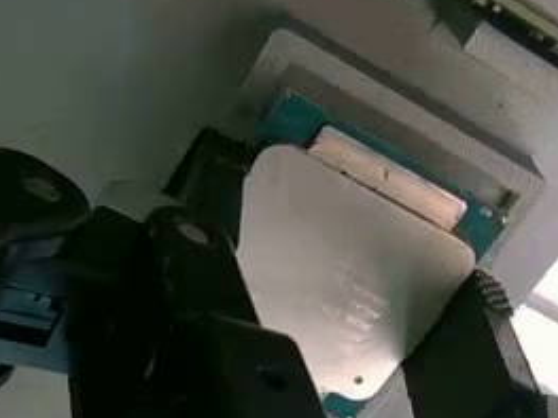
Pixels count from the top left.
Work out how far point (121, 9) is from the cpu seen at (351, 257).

6 centimetres

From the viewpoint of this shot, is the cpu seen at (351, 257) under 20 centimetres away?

yep

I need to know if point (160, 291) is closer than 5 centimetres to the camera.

nope

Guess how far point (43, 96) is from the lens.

16 centimetres

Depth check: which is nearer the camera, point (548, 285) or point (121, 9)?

point (121, 9)

